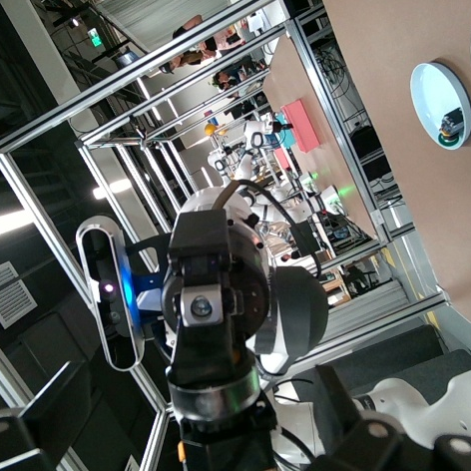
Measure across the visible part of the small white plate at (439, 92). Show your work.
True span ≈ 17.1 cm
Opposite edges: (428, 63), (456, 147)
Span in pixels = sqrt((456 - 428)^2 + (147 - 63)^2) = 89 px
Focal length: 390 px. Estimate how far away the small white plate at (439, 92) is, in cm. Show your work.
Depth = focal length * true span / span in pixels = 390 * 17.1 / 89 = 74.9 cm
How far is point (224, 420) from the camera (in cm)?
24.6
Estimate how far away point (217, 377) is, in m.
0.241
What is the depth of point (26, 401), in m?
0.911
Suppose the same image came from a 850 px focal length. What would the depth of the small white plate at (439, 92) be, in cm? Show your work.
Depth = focal length * true span / span in pixels = 850 * 17.1 / 89 = 163.3 cm
